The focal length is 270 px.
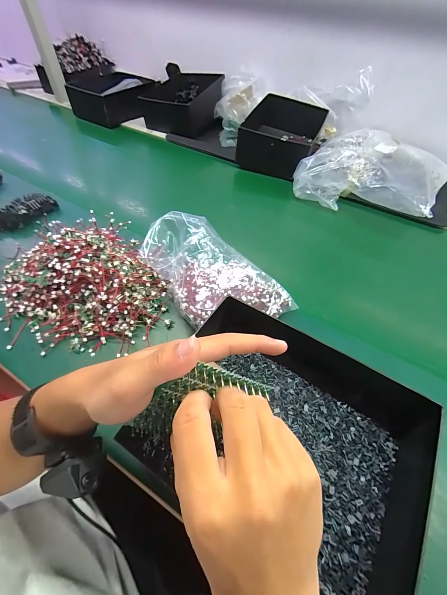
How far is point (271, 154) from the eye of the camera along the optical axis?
0.69m

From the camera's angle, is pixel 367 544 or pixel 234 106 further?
pixel 234 106

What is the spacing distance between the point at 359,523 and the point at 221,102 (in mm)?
1001

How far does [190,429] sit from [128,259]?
0.33m

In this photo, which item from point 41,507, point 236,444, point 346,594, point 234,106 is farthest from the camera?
point 234,106

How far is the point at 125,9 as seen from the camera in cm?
96.2

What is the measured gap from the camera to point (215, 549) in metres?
0.11

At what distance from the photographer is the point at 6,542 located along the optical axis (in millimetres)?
290

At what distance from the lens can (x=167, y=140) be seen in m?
0.84

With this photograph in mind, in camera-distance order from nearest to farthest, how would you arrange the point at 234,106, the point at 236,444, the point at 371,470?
the point at 236,444, the point at 371,470, the point at 234,106

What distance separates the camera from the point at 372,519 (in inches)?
9.36

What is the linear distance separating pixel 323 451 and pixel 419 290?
1.737 feet

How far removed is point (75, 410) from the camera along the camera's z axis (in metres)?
0.20

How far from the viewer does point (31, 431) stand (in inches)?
8.62

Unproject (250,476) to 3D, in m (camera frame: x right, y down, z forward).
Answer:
(0.012, 0.082, 0.122)

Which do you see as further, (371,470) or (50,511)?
(50,511)

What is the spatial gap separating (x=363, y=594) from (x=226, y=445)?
21.1cm

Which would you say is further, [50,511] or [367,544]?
[50,511]

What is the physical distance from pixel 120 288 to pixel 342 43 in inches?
39.41

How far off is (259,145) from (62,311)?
595 millimetres

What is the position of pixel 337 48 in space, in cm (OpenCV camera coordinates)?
(35.2, -76.9, 83.1)

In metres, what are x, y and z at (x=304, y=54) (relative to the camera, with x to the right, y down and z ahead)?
(0.269, -0.806, 0.892)

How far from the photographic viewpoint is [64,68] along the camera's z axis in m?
1.00
